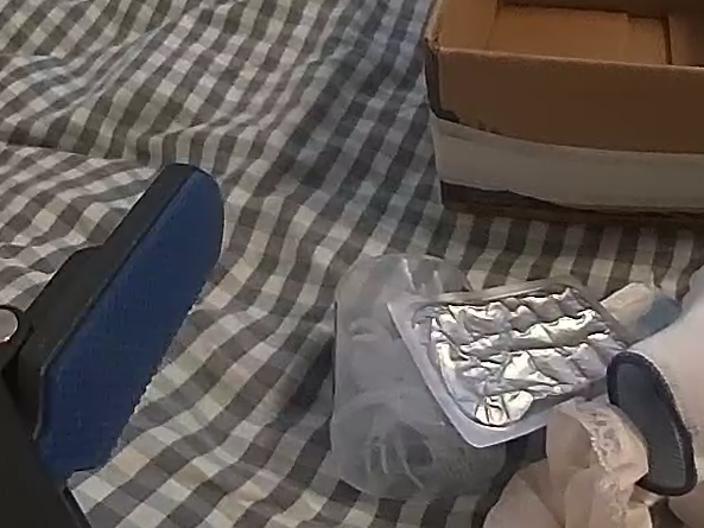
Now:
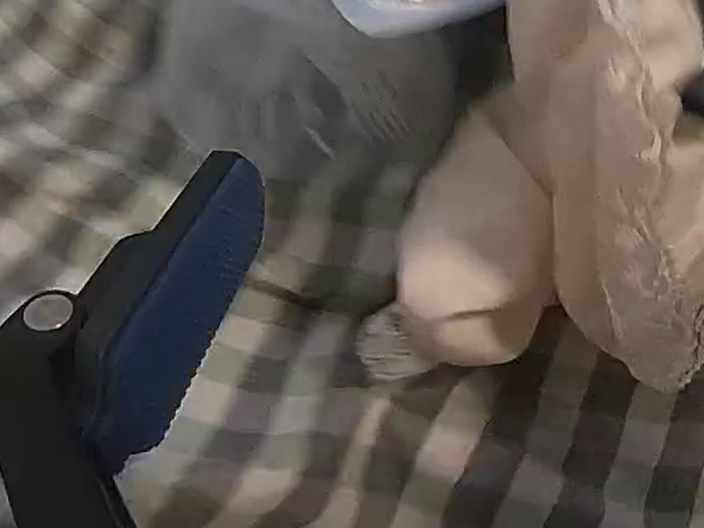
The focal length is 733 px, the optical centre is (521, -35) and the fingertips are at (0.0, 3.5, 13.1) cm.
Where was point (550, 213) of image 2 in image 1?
out of view
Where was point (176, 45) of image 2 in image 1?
[335, 425]
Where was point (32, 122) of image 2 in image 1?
[218, 447]
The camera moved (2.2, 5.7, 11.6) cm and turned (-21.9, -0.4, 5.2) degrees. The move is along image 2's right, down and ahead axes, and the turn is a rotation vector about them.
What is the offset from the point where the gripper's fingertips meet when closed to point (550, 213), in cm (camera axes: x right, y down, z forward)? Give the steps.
Same point in image 1: out of view, so can't triangulate
Depth ≈ 11.7 cm
Right of the camera = (x - centre x) * depth / focal length = (550 - 521) * 11.7 / 733 = 0.5 cm
Down from the camera = (y - centre y) * depth / focal length = (213 - (-35)) * 11.7 / 733 = 4.0 cm
From the fingertips = (right, down, depth) - fingertips = (0.5, 4.0, 11.7) - (0.0, 3.5, 13.1) = (0.5, 0.5, -1.4) cm
If I closed now, would that point be between the fingertips? yes
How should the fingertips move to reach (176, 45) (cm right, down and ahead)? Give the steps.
Same point in image 1: (335, 425)
Lens distortion: noticeable, but triangulation still works here
With the camera's turn undone = (335, 425) rotated by (21.9, 0.4, -5.2) degrees = (391, 109)
Parallax in x = 391 - 176 = 215 px
Pixels from centre = 391 - 521 = -130 px
Depth = (focal length * move right - pixels from centre * move ahead) / parallax = (733 * 2.2 - (-130) * 11.6) / 215 = (1612.6 - (-1508)) / 215 = 3120.6 / 215 = 14.5 cm
Right of the camera ≈ -7.5 cm
Down from the camera ≈ 1.7 cm
From the fingertips = (right, down, depth) - fingertips = (-7.5, 1.7, 14.5) - (0.0, 3.5, 13.1) = (-7.5, -1.8, 1.4) cm
If I closed now, would that point be between the fingertips? no
